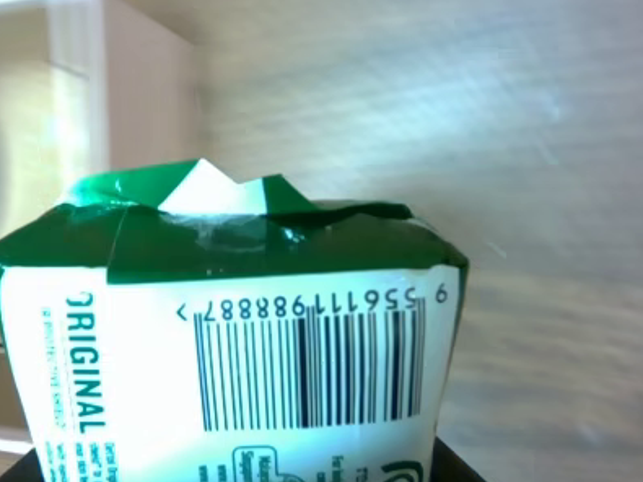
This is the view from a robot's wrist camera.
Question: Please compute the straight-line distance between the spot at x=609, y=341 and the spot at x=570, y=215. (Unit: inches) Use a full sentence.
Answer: The spot at x=609, y=341 and the spot at x=570, y=215 sit about 2.4 in from each other.

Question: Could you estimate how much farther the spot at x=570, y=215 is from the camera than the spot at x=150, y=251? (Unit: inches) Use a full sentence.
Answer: Taking the spot at x=150, y=251 as the reference, the spot at x=570, y=215 is farther away by 8.1 in.

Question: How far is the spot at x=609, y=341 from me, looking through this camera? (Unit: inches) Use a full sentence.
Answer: The depth of the spot at x=609, y=341 is 10.4 in.

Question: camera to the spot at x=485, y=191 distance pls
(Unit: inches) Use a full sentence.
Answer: Seen from the camera, the spot at x=485, y=191 lies at a depth of 10.6 in.

